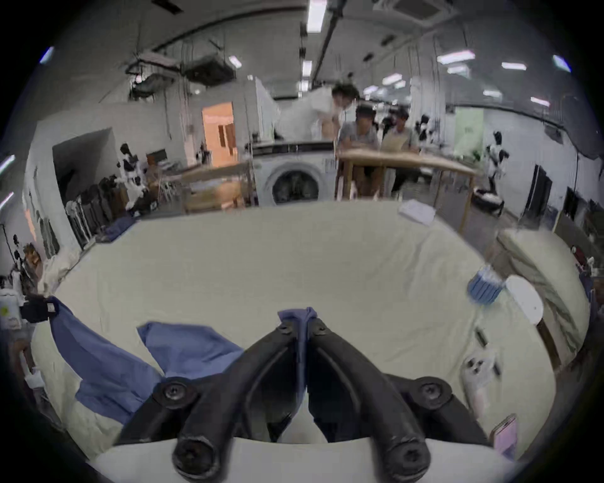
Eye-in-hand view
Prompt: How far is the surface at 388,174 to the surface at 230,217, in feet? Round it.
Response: Approx. 6 feet

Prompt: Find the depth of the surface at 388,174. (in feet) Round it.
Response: Approx. 6 feet

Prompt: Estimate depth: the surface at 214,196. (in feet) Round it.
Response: Approx. 5 feet

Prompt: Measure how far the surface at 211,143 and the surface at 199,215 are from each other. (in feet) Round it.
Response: Approx. 19 feet

